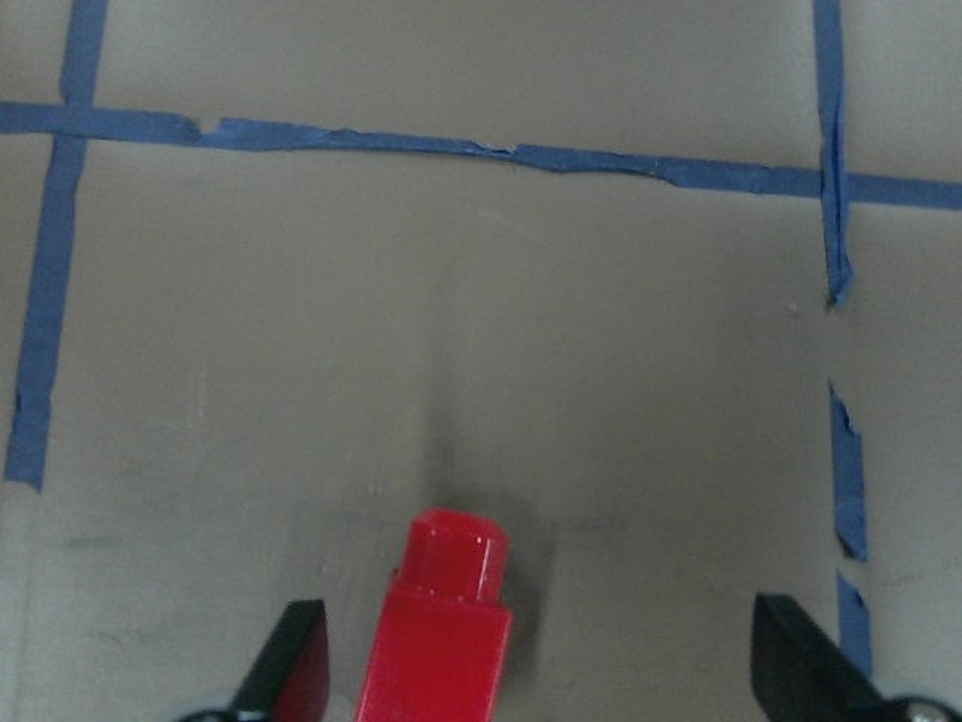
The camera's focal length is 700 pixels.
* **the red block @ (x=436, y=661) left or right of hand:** Left.
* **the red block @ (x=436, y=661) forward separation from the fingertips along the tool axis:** 6 millimeters.
